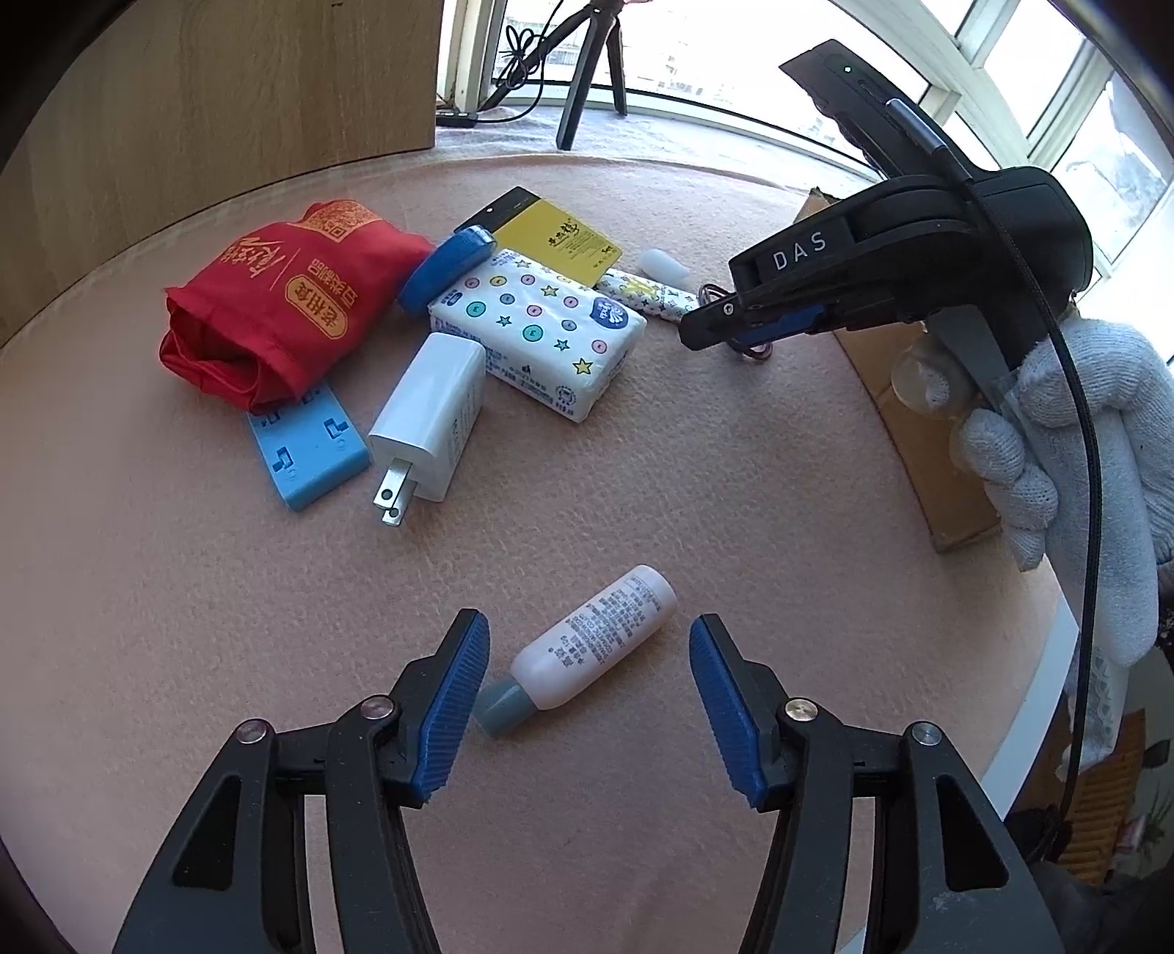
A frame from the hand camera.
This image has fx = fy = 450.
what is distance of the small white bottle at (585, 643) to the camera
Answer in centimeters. 12.5
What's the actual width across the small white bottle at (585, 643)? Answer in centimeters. 2.0
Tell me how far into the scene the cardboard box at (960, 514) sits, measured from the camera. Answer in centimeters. 18.4
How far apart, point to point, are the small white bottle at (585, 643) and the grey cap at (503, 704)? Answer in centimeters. 3.0
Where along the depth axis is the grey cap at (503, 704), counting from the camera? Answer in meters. 0.119
